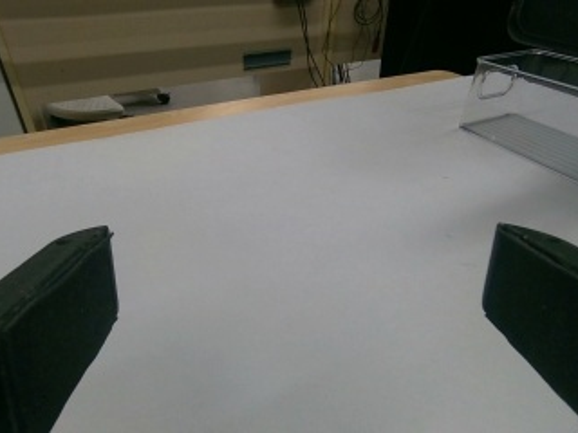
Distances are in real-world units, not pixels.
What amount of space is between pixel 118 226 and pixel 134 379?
0.418ft

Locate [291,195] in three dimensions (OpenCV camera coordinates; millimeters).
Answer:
(1, -17, 318)

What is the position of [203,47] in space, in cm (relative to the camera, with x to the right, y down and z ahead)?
(-31.4, -61.5, 140.4)

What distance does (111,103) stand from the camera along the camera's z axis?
180.5 centimetres

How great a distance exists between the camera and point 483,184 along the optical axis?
348 millimetres

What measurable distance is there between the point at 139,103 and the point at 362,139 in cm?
192.7

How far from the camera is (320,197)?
31.9 cm

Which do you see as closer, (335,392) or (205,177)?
(335,392)

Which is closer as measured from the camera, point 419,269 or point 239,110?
point 419,269

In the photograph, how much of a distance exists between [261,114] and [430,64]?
1.169 meters

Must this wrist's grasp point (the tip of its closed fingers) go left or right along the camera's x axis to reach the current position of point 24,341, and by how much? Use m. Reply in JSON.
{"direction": "left", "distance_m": 0.041}

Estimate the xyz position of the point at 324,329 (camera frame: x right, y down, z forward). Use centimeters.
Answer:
(1.8, 6.1, 21.3)

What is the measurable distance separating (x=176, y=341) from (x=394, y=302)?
4.90 inches

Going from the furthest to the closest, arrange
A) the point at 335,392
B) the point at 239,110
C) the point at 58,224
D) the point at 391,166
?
the point at 239,110
the point at 391,166
the point at 58,224
the point at 335,392

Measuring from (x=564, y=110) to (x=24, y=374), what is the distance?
420 mm

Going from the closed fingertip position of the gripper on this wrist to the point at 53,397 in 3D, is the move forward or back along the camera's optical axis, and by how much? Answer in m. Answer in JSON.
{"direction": "back", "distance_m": 0.050}

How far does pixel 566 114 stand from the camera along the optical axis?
0.352 meters

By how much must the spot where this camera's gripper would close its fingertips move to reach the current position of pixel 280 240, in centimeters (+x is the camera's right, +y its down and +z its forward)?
(-0.7, 0.9, 15.7)

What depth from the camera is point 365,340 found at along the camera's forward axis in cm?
20.8

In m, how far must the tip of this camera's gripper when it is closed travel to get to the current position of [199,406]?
0.105

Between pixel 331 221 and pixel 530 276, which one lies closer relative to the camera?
pixel 530 276

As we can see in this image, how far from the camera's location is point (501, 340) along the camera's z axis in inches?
8.45

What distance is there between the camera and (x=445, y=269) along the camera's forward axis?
0.844ft

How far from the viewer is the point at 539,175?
1.204 ft

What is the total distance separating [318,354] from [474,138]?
1.074ft

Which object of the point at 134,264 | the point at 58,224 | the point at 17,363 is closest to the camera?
the point at 17,363

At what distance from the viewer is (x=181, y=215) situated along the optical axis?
0.943 feet
